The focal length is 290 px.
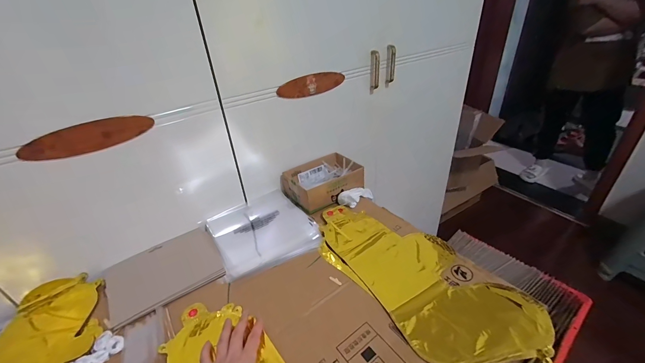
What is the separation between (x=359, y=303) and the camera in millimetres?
499

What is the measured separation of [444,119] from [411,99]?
0.16m

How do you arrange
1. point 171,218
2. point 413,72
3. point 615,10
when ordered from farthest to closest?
point 615,10
point 413,72
point 171,218

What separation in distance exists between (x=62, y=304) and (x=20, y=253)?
0.12 m

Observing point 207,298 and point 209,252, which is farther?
point 209,252

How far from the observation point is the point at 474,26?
986mm

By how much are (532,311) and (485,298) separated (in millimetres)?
71

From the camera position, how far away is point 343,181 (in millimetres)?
730

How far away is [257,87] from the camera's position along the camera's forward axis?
0.66 metres

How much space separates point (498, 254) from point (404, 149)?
64.0 centimetres

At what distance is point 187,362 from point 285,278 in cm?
20.1

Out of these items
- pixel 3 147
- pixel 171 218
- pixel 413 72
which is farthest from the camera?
pixel 413 72

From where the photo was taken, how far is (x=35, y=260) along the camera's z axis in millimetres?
528

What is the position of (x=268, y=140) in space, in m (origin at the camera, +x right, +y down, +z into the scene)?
(-0.137, -0.104, 0.726)

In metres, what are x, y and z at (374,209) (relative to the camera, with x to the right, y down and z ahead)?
(0.128, 0.069, 0.706)

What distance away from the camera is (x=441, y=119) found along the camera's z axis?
1232 millimetres

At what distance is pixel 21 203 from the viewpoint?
1.614 feet

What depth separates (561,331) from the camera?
28.40 inches

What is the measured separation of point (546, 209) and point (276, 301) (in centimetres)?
225.1

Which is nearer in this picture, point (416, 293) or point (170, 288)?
point (416, 293)

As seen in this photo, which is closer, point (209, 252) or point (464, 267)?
point (464, 267)

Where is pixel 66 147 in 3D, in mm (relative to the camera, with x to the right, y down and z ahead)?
(-429, -57, 481)

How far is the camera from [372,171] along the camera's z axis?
3.372ft
